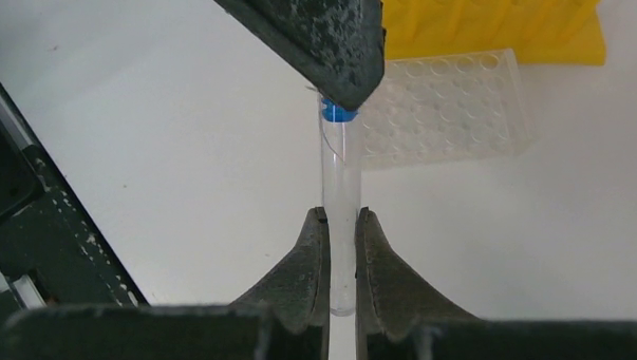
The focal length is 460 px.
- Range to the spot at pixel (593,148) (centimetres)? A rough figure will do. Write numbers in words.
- Thirty-four centimetres
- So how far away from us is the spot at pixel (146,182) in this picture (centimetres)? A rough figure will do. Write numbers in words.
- Thirty-five centimetres
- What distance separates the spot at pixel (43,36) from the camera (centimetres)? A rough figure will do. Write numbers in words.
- Forty centimetres
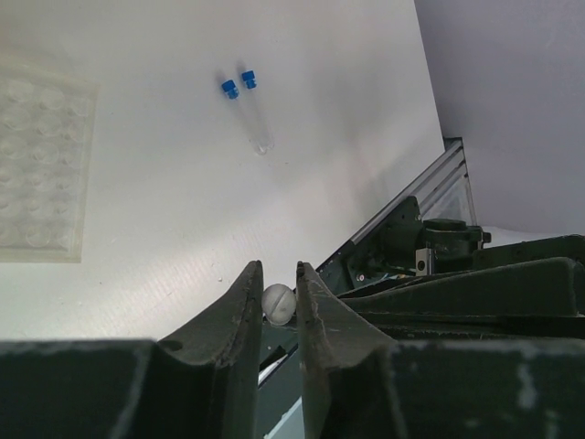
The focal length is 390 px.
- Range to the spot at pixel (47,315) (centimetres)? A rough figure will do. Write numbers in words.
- Twenty-nine centimetres
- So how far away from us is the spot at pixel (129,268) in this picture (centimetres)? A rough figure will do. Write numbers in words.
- Thirty-four centimetres
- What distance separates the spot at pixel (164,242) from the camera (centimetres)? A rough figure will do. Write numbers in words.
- Thirty-six centimetres
